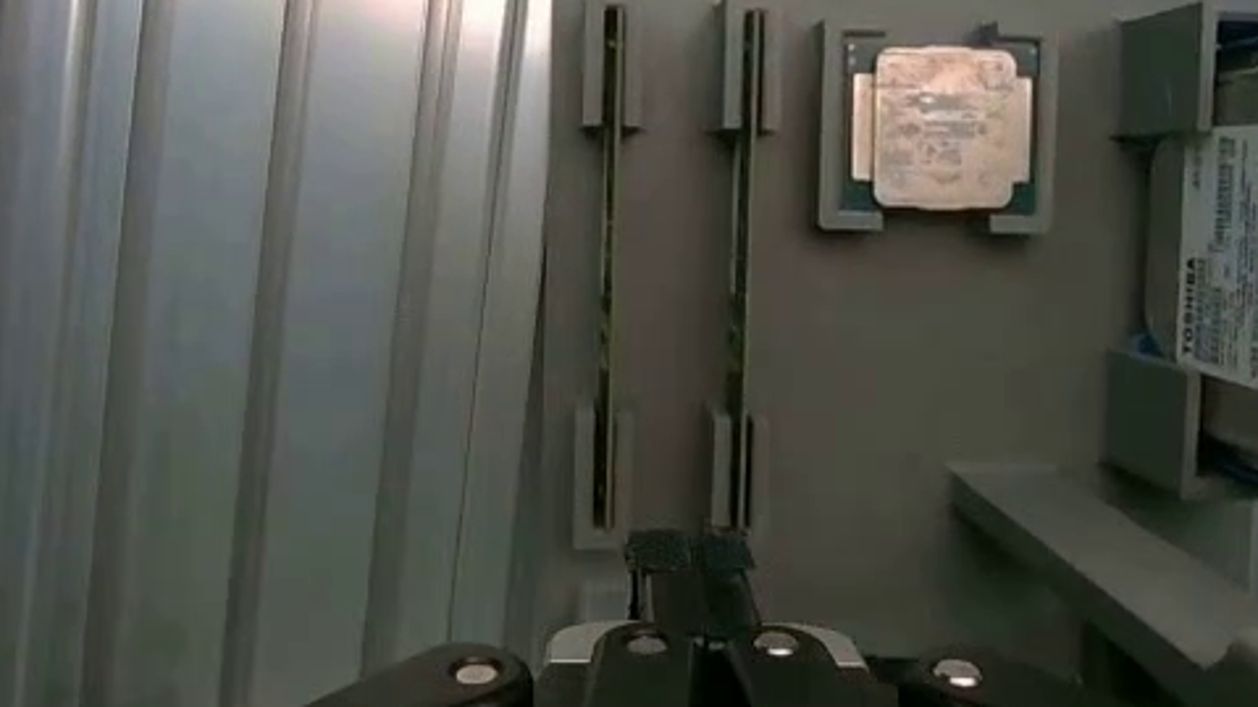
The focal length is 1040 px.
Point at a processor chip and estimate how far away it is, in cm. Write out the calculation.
Position in the image: (954, 106)
Edge pixels: (952, 48), (952, 208)
Apparent size = 208 - 48 = 160 px
Actual size ≈ 4.3 cm
Depth = focal length * actual size / apparent size = 1040 * 4.3 / 160 = 27.9 cm
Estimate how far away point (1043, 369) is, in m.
0.29
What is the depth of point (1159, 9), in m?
0.29
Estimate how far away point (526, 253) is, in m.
0.29
